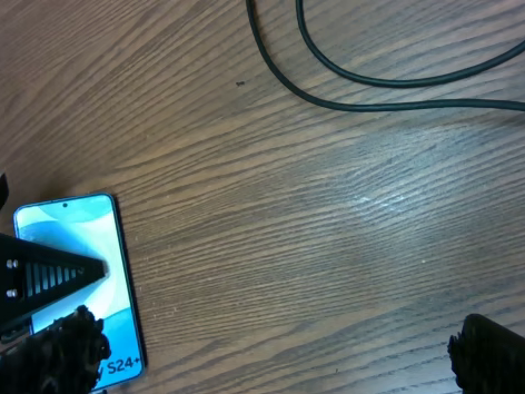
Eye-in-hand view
> left or right: gripper position relative to the charger seen at x=467, y=102 in the image?
Left
> Toward the charger seen at x=467, y=102, does the phone seen at x=120, y=294 need to move up or down in the image?
Up
> Tell me if the fingertips are on the left or right side of the phone seen at x=120, y=294 as seen in the image.
Right
